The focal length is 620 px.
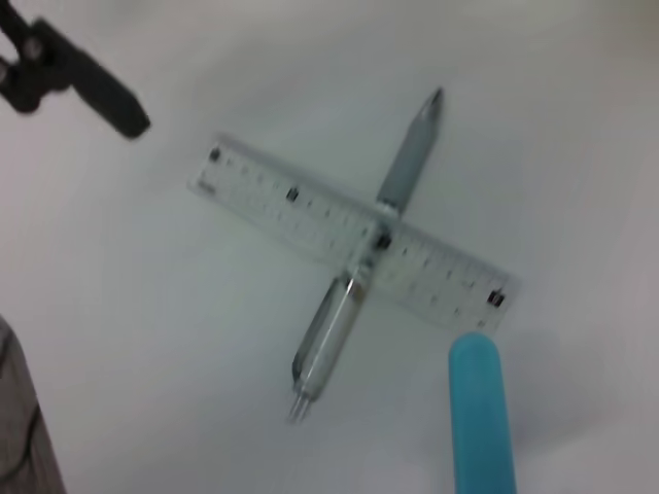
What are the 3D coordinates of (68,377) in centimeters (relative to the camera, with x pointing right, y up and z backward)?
(-12.3, -5.9, -29.0)

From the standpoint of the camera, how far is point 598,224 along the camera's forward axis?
24.0cm

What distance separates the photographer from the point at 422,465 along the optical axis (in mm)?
235

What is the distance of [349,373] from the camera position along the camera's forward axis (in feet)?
0.830

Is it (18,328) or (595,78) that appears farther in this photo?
(18,328)

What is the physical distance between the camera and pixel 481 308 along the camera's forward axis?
0.227 metres

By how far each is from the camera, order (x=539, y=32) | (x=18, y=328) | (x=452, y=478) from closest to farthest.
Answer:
(x=452, y=478)
(x=539, y=32)
(x=18, y=328)

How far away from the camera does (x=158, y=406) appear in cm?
27.3

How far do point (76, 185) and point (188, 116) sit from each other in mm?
68

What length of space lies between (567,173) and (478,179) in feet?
0.113

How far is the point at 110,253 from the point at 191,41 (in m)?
0.114

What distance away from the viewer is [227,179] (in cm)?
29.3

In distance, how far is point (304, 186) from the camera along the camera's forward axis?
27.9 cm

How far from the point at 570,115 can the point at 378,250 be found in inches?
3.73

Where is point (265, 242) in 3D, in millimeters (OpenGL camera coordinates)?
(-32, 3, -279)

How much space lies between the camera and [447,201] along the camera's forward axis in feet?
0.851

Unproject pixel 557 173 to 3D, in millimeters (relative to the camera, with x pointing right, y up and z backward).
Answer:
(88, 30, -249)

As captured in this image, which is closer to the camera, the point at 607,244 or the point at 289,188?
the point at 607,244

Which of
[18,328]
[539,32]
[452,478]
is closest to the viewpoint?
[452,478]

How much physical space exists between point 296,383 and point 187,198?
105 mm

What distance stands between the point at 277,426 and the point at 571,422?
11.3 cm

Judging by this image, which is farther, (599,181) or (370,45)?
(370,45)

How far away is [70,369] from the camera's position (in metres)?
0.291
